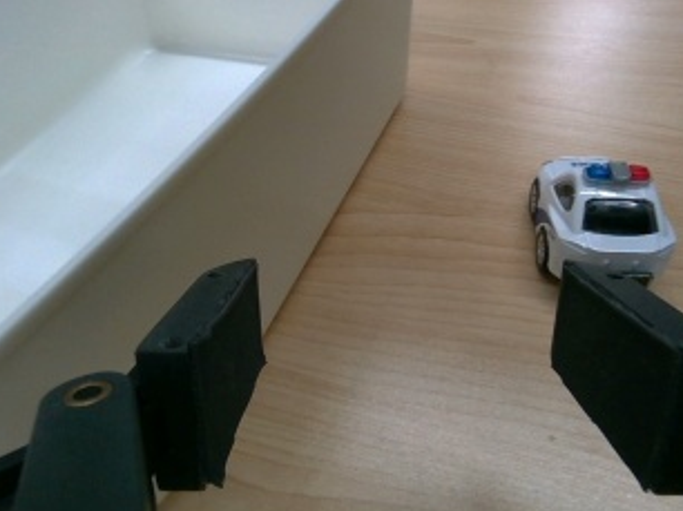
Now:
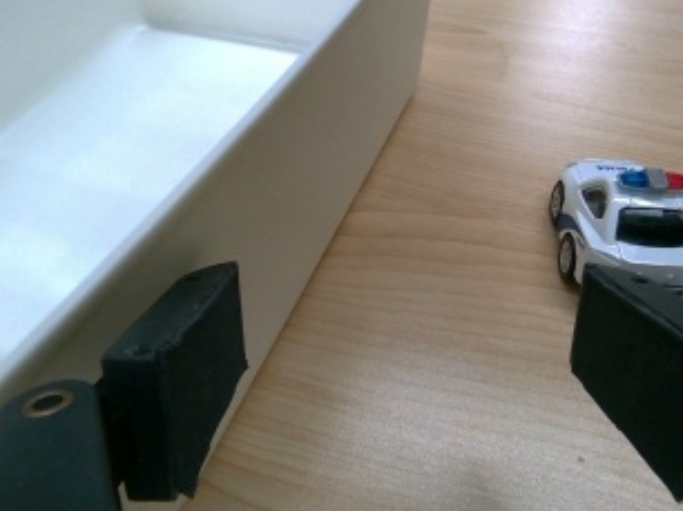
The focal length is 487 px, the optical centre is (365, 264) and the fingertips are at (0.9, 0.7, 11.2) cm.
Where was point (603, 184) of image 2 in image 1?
[572, 178]
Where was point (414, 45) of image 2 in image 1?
[399, 50]
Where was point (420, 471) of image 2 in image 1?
[399, 451]
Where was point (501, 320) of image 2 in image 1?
[479, 310]
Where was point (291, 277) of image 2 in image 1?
[278, 273]
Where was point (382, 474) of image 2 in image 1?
[363, 453]
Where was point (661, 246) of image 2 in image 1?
[626, 235]
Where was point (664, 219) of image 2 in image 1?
[629, 210]
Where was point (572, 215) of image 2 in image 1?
[545, 209]
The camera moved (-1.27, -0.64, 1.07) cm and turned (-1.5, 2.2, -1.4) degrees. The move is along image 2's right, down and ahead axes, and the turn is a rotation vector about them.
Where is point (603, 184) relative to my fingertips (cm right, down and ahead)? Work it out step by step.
Same point in image 1: (572, 178)
Lens distortion: small
Without the rotation = (572, 178) rotated by (1.5, -2.2, 1.4) degrees = (553, 171)
Disparity in x = 553 - 603 = -50 px
Pixels from centre = 553 - 365 = 188 px
Depth = (focal length * move right - pixels from centre * move ahead) / disparity = (487 * (-1.27) - 188 * 1.07) / (-50) = (-618.49 - 201.16) / (-50) = -819.65 / (-50) = 16.4 cm
Right of the camera = (x - centre x) * depth / focal length = (603 - 365) * 16.4 / 487 = 8.0 cm
Down from the camera = (y - centre y) * depth / focal length = (184 - 264) * 16.4 / 487 = -2.7 cm
Offset = (right, down, depth) - fingertips = (8.0, -2.7, 16.4) - (0.9, 0.7, 11.2) = (7.1, -3.4, 5.2) cm
Between the fingers? no
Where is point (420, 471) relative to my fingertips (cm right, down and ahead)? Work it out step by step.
Same point in image 1: (399, 451)
Lens distortion: small
Without the rotation = (399, 451) rotated by (1.5, -2.2, 1.4) degrees = (376, 437)
Disparity in x = 376 - 420 = -44 px
Pixels from centre = 376 - 365 = 11 px
Depth = (focal length * move right - pixels from centre * move ahead) / disparity = (487 * (-1.27) - 11 * 1.07) / (-44) = (-618.49 - 11.77) / (-44) = -630.26 / (-44) = 14.3 cm
Right of the camera = (x - centre x) * depth / focal length = (420 - 365) * 14.3 / 487 = 1.6 cm
Down from the camera = (y - centre y) * depth / focal length = (471 - 264) * 14.3 / 487 = 6.1 cm
Offset = (right, down, depth) - fingertips = (1.6, 6.1, 14.3) - (0.9, 0.7, 11.2) = (0.7, 5.4, 3.1) cm
Between the fingers? no
